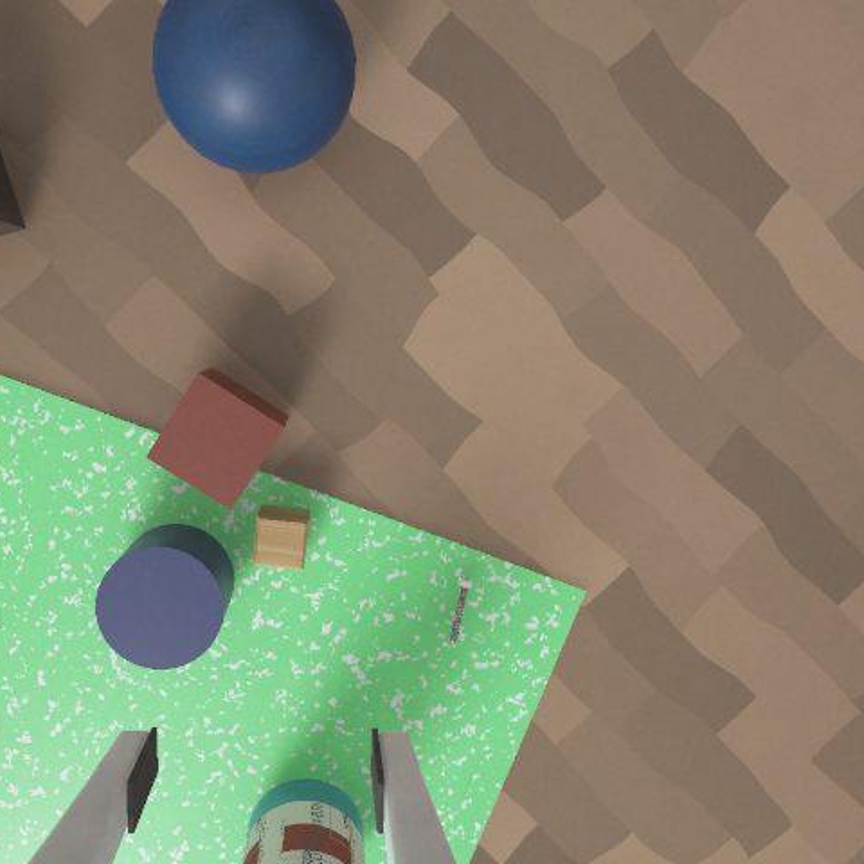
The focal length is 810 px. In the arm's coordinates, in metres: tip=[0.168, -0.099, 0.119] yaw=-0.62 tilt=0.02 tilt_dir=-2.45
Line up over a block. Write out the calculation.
Block: pixel (281, 537)
Where the gripper would land: (297, 539)
Error right in the image ~ -0.006 m
Error up in the image ~ 0.001 m
Image right, in the arm's axes = (cos(yaw), sin(yaw)) = (cos(-0.62), sin(-0.62)) = (0.814, -0.581)
Image up, in the arm's axes = (-sin(yaw), cos(yaw)) = (0.581, 0.814)
Move = error right * image right + error up * image up = -0.006 * (0.814, -0.581) + 0.001 * (0.581, 0.814) = (-0.004, 0.004) m
Goal = tip + move = (0.168, -0.099) + (-0.004, 0.004) = (0.164, -0.095) m
Distance to move = sqrt((-0.004)**2 + 0.004**2) = 0.006 m
Lined up already (within 0.02 m)? 0.006 < 0.02, so yes
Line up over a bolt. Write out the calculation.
Bolt: pixel (459, 609)
Where the gripper would land: (297, 539)
Error right in the image ~ 0.062 m
Error up in the image ~ -0.030 m
Image right, in the arm's axes = (cos(yaw), sin(yaw)) = (cos(-0.62), sin(-0.62)) = (0.814, -0.581)
Image up, in the arm's axes = (-sin(yaw), cos(yaw)) = (0.581, 0.814)
Move = error right * image right + error up * image up = 0.062 * (0.814, -0.581) + (-0.030) * (0.581, 0.814) = (0.033, -0.060) m
Goal = tip + move = (0.168, -0.099) + (0.033, -0.060) = (0.201, -0.159) m
Distance to move = sqrt(0.033**2 + (-0.060)**2) = 0.068 m
Lined up already (within 0.02 m)? 0.068 >= 0.02, so no
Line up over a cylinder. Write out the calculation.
Cylinder: pixel (166, 596)
Where the gripper would land: (297, 539)
Error right in the image ~ -0.044 m
Error up in the image ~ -0.016 m
Image right, in the arm's axes = (cos(yaw), sin(yaw)) = (cos(-0.62), sin(-0.62)) = (0.814, -0.581)
Image up, in the arm's axes = (-sin(yaw), cos(yaw)) = (0.581, 0.814)
Move = error right * image right + error up * image up = -0.044 * (0.814, -0.581) + (-0.016) * (0.581, 0.814) = (-0.045, 0.013) m
Goal = tip + move = (0.168, -0.099) + (-0.045, 0.013) = (0.123, -0.086) m
Distance to move = sqrt((-0.045)**2 + 0.013**2) = 0.047 m
Lined up already (within 0.02 m)? 0.047 >= 0.02, so no
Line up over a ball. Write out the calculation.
Ball: pixel (254, 78)
Where the gripper would land: (297, 539)
Error right in the image ~ -0.012 m
Error up in the image ~ 0.144 m
Image right, in the arm's axes = (cos(yaw), sin(yaw)) = (cos(-0.62), sin(-0.62)) = (0.814, -0.581)
Image up, in the arm's axes = (-sin(yaw), cos(yaw)) = (0.581, 0.814)
Move = error right * image right + error up * image up = -0.012 * (0.814, -0.581) + 0.144 * (0.581, 0.814) = (0.074, 0.124) m
Goal = tip + move = (0.168, -0.099) + (0.074, 0.124) = (0.242, 0.025) m
Distance to move = sqrt(0.074**2 + 0.124**2) = 0.144 m
Lined up already (within 0.02 m)? 0.144 >= 0.02, so no
